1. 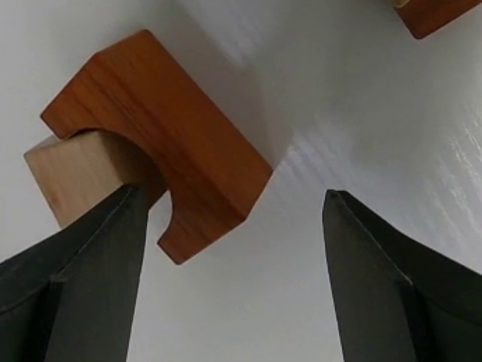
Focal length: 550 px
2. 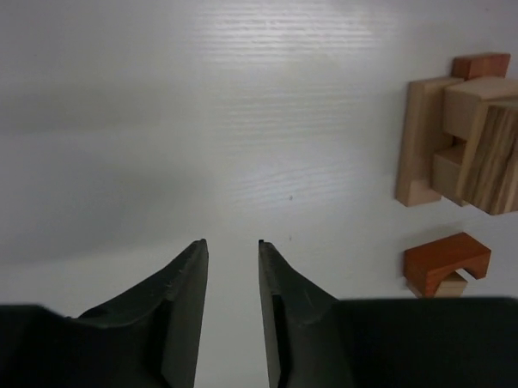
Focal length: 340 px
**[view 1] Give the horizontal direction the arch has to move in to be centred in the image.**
right

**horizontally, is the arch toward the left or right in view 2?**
right

